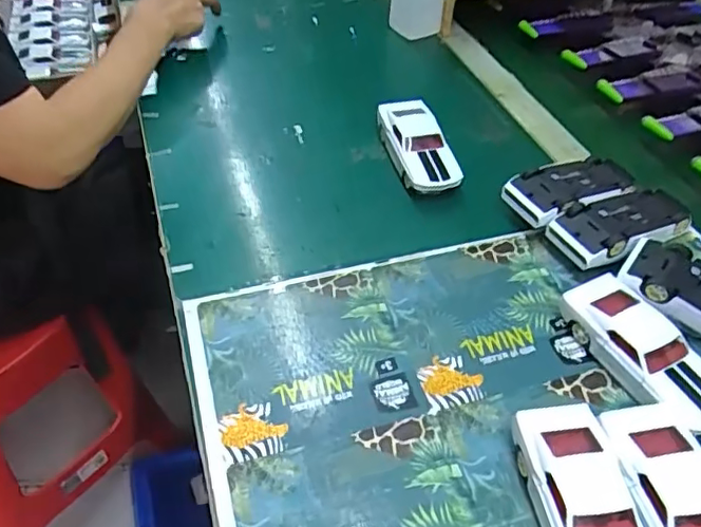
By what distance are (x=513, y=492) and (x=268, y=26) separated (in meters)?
0.631

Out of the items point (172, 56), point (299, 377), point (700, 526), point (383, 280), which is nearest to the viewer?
point (700, 526)

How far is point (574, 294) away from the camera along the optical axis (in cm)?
46.3

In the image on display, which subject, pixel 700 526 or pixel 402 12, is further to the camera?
pixel 402 12

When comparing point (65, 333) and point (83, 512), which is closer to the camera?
point (65, 333)

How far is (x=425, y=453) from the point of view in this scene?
0.403 m

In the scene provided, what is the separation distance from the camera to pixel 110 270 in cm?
70.0

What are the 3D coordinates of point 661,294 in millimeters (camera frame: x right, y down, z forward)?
(233, 23, 462)

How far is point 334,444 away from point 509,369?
0.142 m

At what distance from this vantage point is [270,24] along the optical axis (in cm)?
77.4

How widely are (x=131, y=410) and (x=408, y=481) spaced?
0.758 m

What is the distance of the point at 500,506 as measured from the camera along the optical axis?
37.9cm

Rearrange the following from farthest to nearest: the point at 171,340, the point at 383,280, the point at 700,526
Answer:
the point at 171,340 > the point at 383,280 > the point at 700,526

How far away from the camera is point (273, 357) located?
453mm

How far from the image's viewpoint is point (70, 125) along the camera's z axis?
54.7cm

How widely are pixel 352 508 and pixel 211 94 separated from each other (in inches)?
19.49

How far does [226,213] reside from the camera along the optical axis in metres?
0.558

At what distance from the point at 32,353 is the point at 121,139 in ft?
1.482

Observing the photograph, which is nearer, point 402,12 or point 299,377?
point 299,377

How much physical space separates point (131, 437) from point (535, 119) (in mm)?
820

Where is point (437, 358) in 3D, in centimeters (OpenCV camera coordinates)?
(6.4, 7.1, 45.2)

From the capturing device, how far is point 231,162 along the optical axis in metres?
0.607

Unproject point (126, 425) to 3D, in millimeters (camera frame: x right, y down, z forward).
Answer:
(-381, 275, 1018)
